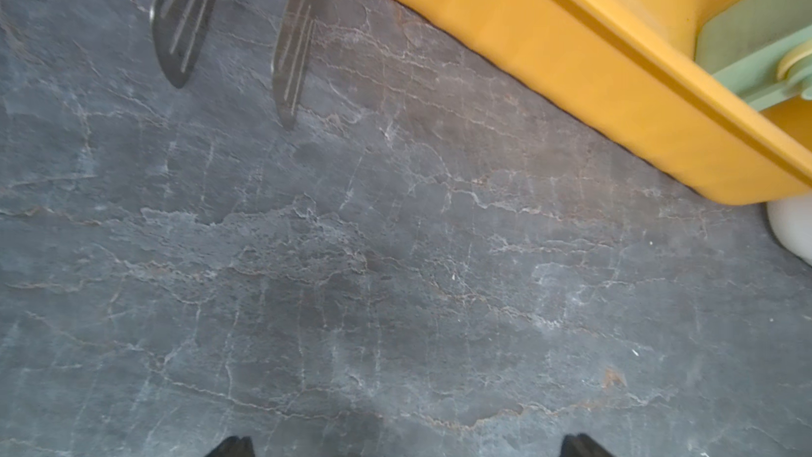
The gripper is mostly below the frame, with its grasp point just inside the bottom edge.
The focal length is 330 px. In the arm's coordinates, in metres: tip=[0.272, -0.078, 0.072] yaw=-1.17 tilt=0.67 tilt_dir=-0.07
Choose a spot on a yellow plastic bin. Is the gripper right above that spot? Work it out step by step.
Yellow plastic bin: at (590, 29)
Where the gripper would land: (357, 390)
Gap right in the picture ≈ 0.087 m
Gap up in the picture ≈ 0.149 m
Picture right, in the arm's axes = (cos(yaw), sin(yaw)) = (cos(-1.17), sin(-1.17)) = (0.390, -0.921)
Picture up, in the arm's axes = (-sin(yaw), cos(yaw)) = (0.921, 0.390)
Move = gap right × picture right + gap up × picture up = 0.087 × (0.390, -0.921) + 0.149 × (0.921, 0.390) = (0.171, -0.022) m
Target = tip + move = (0.272, -0.078) + (0.171, -0.022) = (0.443, -0.100) m
Distance to move = √(0.171² + (-0.022)²) = 0.172 m
Lined up (within 0.02 m)? 0.172 ≥ 0.02, so no
